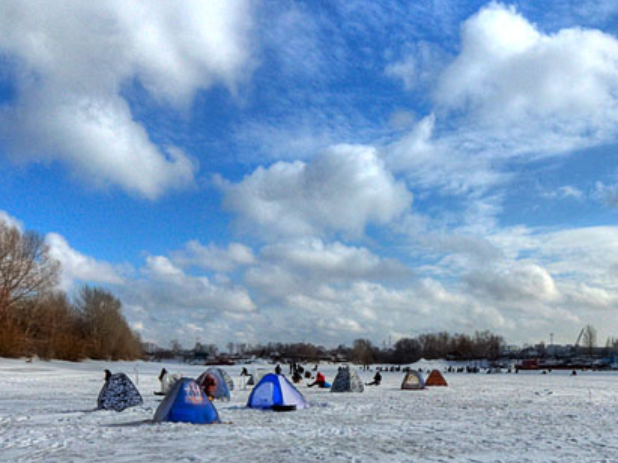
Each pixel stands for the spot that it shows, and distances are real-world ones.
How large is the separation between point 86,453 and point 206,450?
2.13 meters

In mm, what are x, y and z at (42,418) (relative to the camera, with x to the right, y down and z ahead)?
(-7294, 5409, 18284)

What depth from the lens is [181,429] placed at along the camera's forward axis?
52.1 ft

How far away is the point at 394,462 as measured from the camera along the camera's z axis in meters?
10.4

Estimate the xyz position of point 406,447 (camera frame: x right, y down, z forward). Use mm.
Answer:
(2026, 4457, 12173)

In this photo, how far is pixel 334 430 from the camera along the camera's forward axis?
15.2 meters

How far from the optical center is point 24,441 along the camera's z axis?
536 inches

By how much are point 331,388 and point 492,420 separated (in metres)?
18.2

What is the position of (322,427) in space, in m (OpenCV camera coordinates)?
(0.41, 5.21, 15.97)

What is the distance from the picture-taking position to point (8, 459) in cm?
1129

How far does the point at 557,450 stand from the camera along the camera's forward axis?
11.4 meters

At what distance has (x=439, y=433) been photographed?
14418mm

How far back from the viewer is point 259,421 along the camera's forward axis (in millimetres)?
17618

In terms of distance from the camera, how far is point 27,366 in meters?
61.4

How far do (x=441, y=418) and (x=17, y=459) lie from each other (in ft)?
38.2

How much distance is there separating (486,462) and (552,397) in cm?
2101
